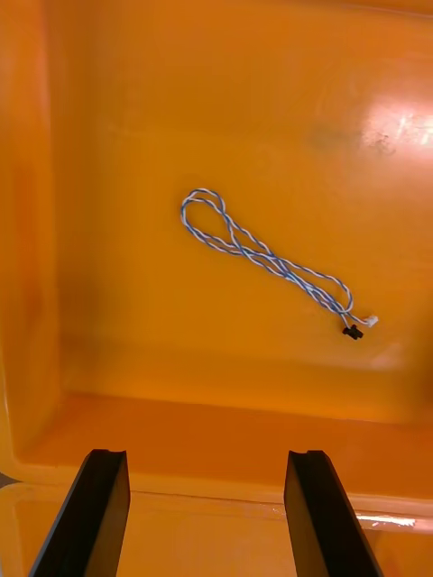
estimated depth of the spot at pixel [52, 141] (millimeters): 210
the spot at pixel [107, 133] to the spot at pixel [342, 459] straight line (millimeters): 267
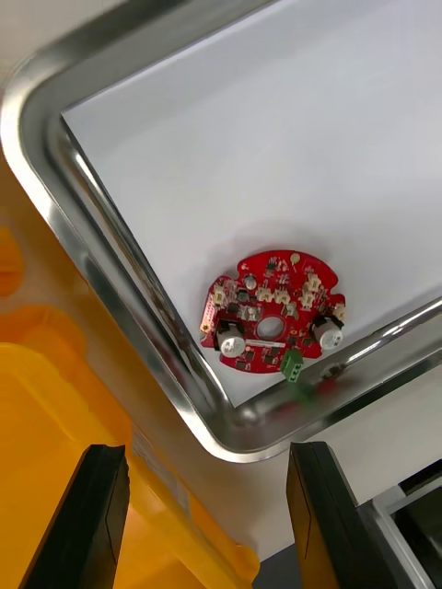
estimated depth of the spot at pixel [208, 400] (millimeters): 235
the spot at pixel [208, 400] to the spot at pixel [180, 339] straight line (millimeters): 45
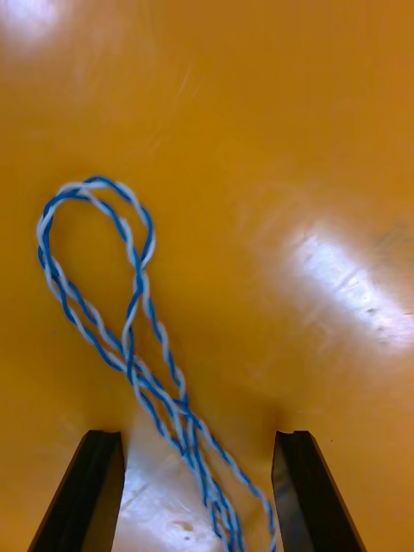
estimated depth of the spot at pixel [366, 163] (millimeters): 88
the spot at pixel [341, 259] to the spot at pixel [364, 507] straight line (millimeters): 90
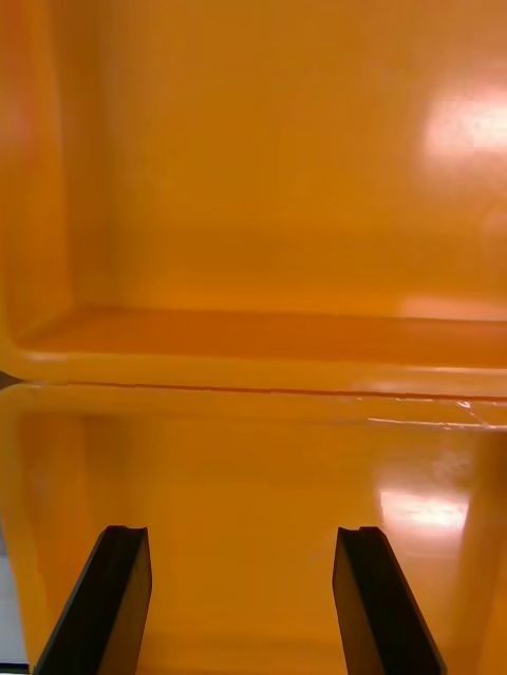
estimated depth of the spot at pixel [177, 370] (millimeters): 192
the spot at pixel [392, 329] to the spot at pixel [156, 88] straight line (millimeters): 182
